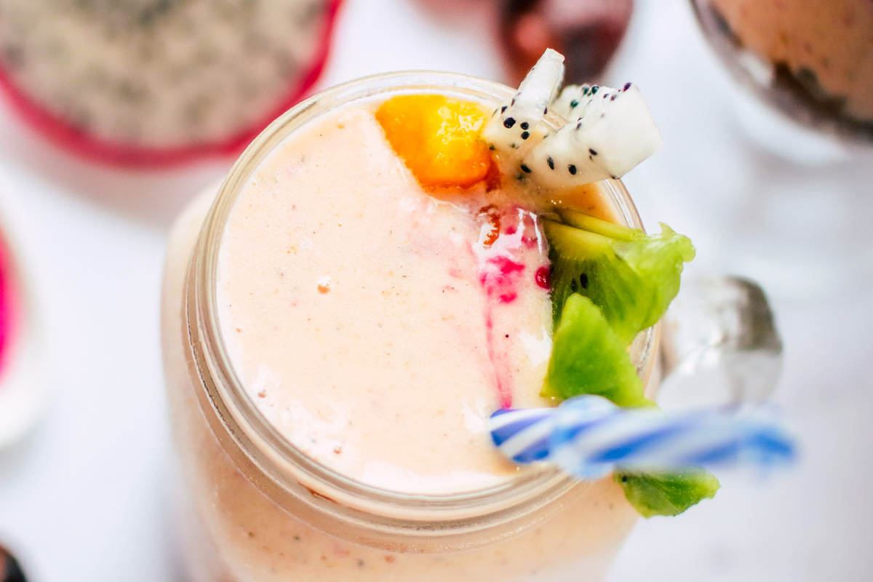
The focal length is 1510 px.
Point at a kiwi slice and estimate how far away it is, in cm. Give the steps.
Pixel: (615, 270)
Edge pixels: (550, 250), (677, 287)
Size in pixels = √((677 − 550)² + (287 − 250)²) = 132 px
Actual size ≈ 2.1 cm
Depth = focal length × actual size ÷ size in pixels = 1510 × 2.1 ÷ 132 = 24.0 cm
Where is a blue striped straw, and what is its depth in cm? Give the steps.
Pixel: (636, 437)
Edge pixels: (492, 432), (791, 442)
Size in pixels = √((791 − 492)² + (442 − 432)²) = 299 px
Actual size ≈ 3.9 cm
Depth = focal length × actual size ÷ size in pixels = 1510 × 3.9 ÷ 299 = 19.7 cm
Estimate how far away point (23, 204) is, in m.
0.34
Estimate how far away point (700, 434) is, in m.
0.18
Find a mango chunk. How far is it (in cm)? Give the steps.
Pixel: (437, 139)
Edge pixels: (383, 103), (488, 172)
Size in pixels = √((488 − 383)² + (172 − 103)²) = 126 px
Actual size ≈ 2.1 cm
Depth = focal length × actual size ÷ size in pixels = 1510 × 2.1 ÷ 126 = 25.2 cm
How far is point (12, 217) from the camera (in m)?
0.34
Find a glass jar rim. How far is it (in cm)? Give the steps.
Pixel: (265, 433)
Edge pixels: (307, 99), (394, 532)
Size in pixels = √((394 − 307)² + (532 − 99)²) = 442 px
Actual size ≈ 7.1 cm
Depth = focal length × actual size ÷ size in pixels = 1510 × 7.1 ÷ 442 = 24.3 cm
